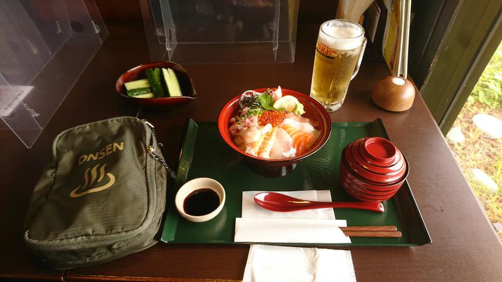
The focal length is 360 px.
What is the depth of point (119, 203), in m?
0.458
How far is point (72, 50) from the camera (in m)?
0.819
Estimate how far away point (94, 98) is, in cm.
73.6
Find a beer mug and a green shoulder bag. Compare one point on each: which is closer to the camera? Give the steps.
Beer mug: pixel (336, 61), depth: about 60.8 cm
Green shoulder bag: pixel (98, 194), depth: about 46.3 cm
Depths: 46.3 < 60.8
Answer: green shoulder bag
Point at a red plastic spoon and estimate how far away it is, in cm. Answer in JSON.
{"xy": [304, 204], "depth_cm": 52.6}
